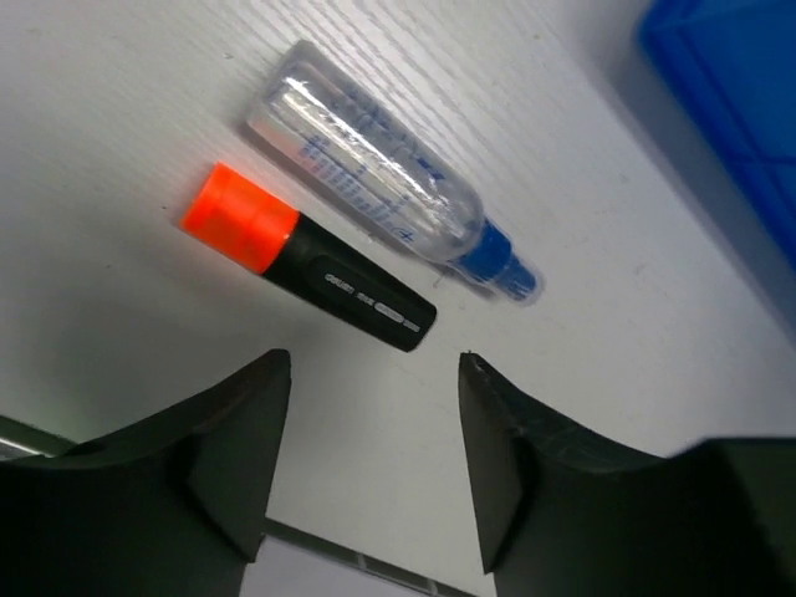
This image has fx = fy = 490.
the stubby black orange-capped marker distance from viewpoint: 6 inches
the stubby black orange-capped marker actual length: 4 inches
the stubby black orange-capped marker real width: 1 inch
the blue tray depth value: 7 inches
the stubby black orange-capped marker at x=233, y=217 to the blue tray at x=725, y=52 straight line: 7 inches
